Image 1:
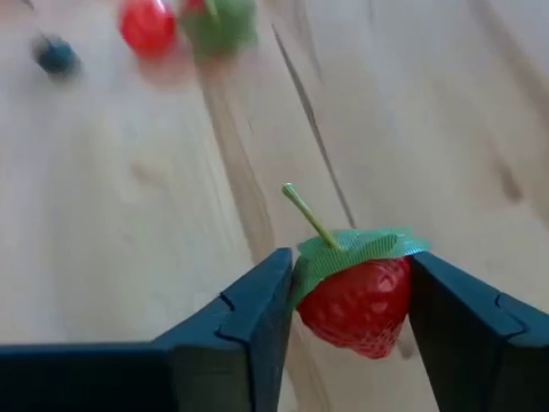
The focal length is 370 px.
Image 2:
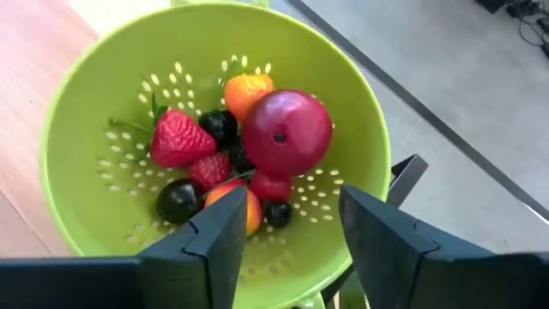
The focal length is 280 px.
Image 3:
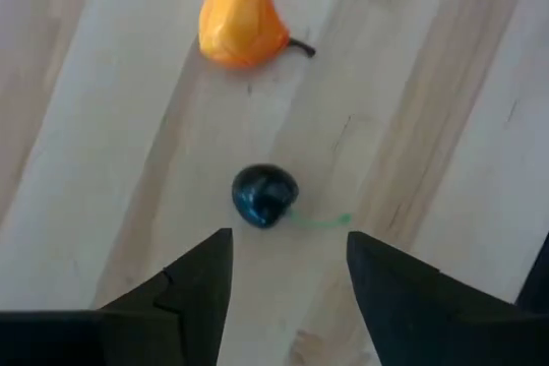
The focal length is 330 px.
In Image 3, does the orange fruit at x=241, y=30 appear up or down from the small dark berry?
Up
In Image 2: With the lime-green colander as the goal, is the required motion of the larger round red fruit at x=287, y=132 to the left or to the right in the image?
Left
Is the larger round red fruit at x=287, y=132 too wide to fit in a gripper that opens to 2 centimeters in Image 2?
Yes
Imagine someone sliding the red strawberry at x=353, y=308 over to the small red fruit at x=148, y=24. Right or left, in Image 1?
Left
